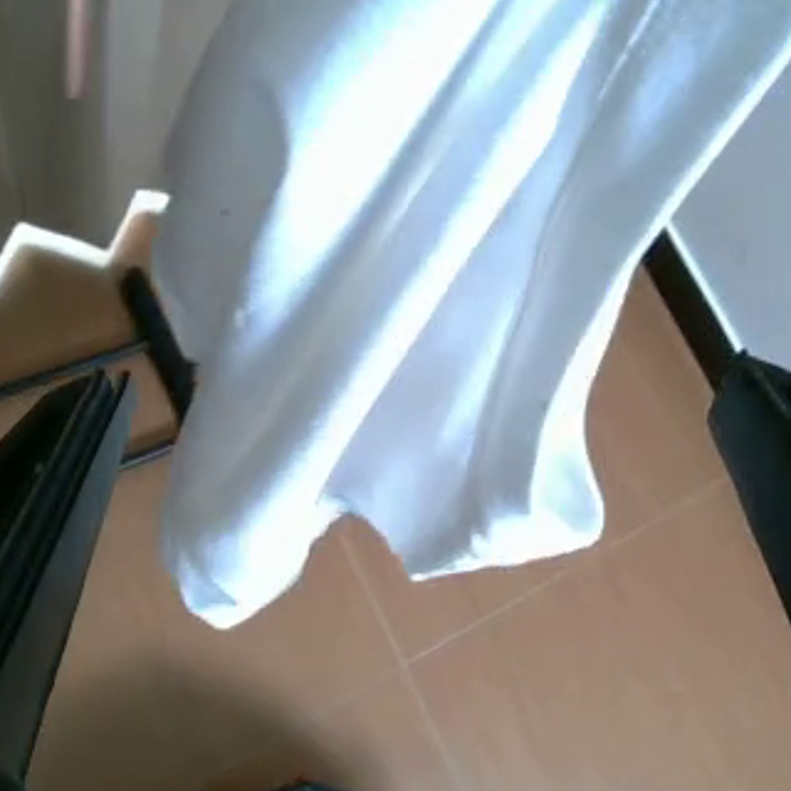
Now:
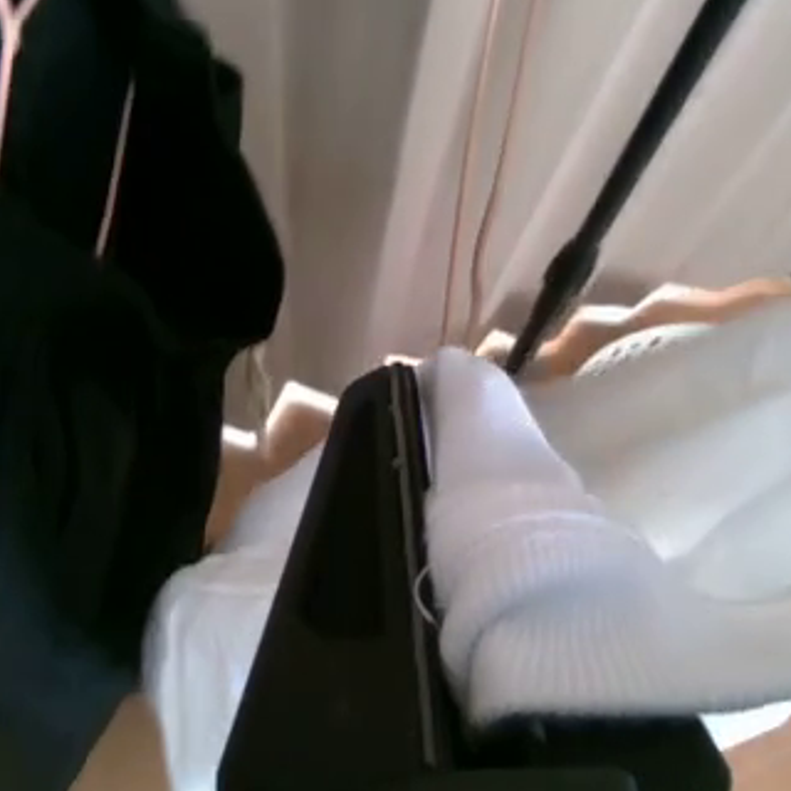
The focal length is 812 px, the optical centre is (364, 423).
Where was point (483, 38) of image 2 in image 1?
out of view
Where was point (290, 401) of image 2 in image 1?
[22, 243]
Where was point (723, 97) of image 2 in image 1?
out of view
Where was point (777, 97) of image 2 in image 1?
out of view
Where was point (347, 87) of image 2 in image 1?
out of view
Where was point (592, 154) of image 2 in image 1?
out of view
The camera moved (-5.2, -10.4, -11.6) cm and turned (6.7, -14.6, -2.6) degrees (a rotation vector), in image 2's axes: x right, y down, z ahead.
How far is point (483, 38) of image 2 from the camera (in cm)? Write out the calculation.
Match in image 1: out of view, so can't triangulate
Depth by eye ≈ 86.2 cm
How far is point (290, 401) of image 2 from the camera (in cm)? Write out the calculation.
Match in image 1: (22, 243)
Lens distortion: small
With the camera's turn undone = (22, 243) rotated by (-6.7, 14.6, 2.6) degrees = (256, 340)
Disparity in y = 340 - 401 = -61 px
Pixels from centre = 340 - 423 = -83 px
Depth = (focal length × move down - pixels from centre × move ahead) / disparity = (812 × (-10.4) - (-83) × (-11.6)) / (-61) = (-8444.8 - 962.8) / (-61) = -9407.6 / (-61) = 154.2 cm
